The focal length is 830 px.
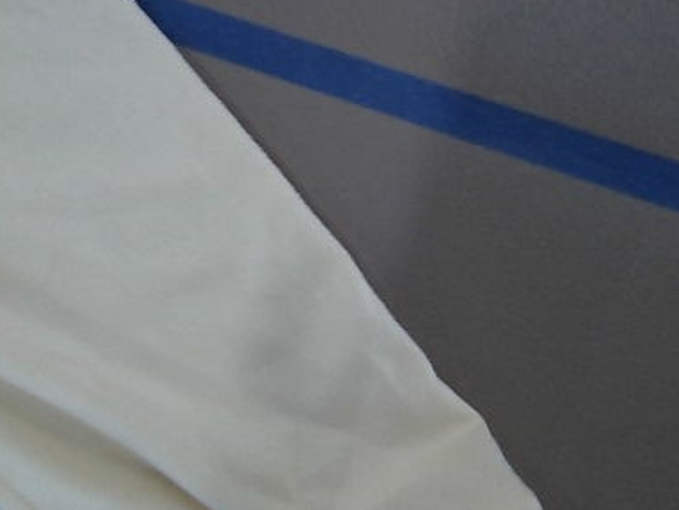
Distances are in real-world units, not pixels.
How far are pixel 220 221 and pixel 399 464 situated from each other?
6.6 cm

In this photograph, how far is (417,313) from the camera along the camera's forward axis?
182 mm

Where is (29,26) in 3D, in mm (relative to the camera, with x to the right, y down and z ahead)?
(-71, -53, 194)

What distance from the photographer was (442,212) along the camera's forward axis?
0.182 metres

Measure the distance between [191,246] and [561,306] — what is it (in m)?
0.082

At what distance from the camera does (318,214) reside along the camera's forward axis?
18.6 cm

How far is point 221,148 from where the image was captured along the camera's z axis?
187mm

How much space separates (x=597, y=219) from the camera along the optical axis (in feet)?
0.580

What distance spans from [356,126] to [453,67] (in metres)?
0.025

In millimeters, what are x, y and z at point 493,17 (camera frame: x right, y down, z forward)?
(34, -52, 180)

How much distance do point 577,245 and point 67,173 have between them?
0.375 feet

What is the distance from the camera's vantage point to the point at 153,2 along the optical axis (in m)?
0.191

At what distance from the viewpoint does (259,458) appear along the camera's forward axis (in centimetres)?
18.1

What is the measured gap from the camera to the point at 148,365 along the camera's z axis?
0.187 meters

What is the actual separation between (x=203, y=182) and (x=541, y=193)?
74 mm

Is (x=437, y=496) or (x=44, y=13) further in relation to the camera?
(x=44, y=13)

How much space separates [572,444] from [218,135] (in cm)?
10.3

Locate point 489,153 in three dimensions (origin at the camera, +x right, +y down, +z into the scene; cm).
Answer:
(3.3, -2.2, 18.0)

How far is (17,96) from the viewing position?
193 mm
